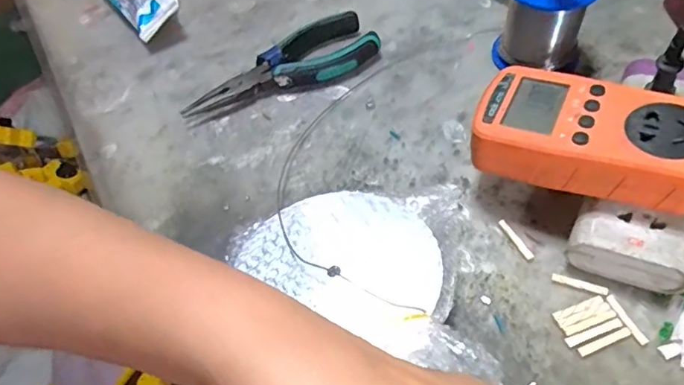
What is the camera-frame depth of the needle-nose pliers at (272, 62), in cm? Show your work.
Edge pixels: (183, 116), (373, 30)
Physical size across the line of sight: about 16.2 cm
Size in the image = sqrt((373 - 183)^2 + (116 - 30)^2) = 209 px
Focal length: about 510 px
Depth = focal length * physical size / size in the image = 510 * 16.2 / 209 = 39.5 cm
